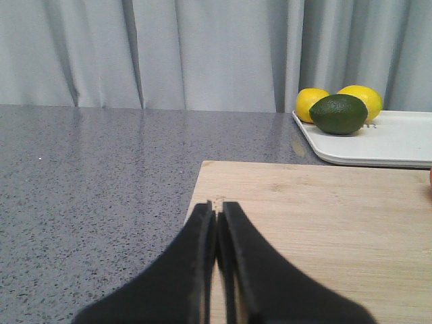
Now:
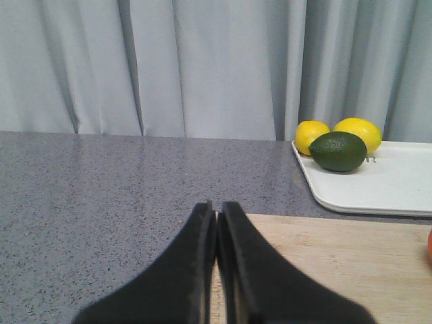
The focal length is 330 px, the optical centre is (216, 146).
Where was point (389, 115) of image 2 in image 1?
[389, 86]
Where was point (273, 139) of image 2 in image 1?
[273, 111]
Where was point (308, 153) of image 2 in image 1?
[309, 119]
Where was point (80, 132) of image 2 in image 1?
[80, 105]
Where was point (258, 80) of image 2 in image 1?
[258, 50]
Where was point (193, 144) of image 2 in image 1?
[193, 115]
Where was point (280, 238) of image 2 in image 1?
[281, 180]
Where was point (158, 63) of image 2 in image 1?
[158, 33]
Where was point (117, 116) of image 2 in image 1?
[117, 89]
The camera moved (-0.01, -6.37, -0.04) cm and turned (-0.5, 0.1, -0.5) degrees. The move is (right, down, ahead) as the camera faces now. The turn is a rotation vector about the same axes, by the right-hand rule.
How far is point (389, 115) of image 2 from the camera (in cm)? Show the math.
Same point in image 1: (389, 86)
Lens distortion: small
Corrected for the turn = (389, 86) rotated by (0.5, -0.1, 0.5) degrees = (389, 85)
Disparity in y = 85 − 115 = -30 px
Pixels from centre = 85 − 146 = -61 px
Depth = (focal length × move down − pixels from centre × move ahead) / disparity = (330 × (-6.37) − (-61) × (-0.04)) / (-30) = (-2102.1 − 2.44) / (-30) = -2104.54 / (-30) = 70.2 cm
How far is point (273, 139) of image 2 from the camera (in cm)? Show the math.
Same point in image 1: (273, 111)
Lens distortion: small
Corrected for the turn = (273, 111) rotated by (0.5, -0.1, 0.5) degrees = (273, 109)
Disparity in y = 109 − 139 = -30 px
Pixels from centre = 109 − 146 = -37 px
Depth = (focal length × move down − pixels from centre × move ahead) / disparity = (330 × (-6.37) − (-37) × (-0.04)) / (-30) = (-2102.1 − 1.48) / (-30) = -2103.58 / (-30) = 70.1 cm
